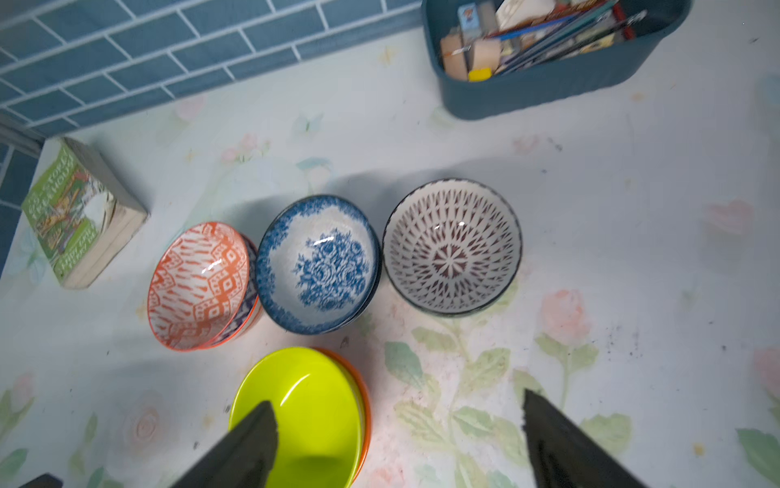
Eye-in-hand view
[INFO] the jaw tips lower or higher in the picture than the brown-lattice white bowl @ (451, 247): lower
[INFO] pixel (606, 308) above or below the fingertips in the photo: above
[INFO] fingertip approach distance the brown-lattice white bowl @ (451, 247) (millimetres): 189
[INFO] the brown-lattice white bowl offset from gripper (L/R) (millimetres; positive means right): +56
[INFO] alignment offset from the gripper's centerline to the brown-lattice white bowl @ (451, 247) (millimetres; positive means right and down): [+56, +32]
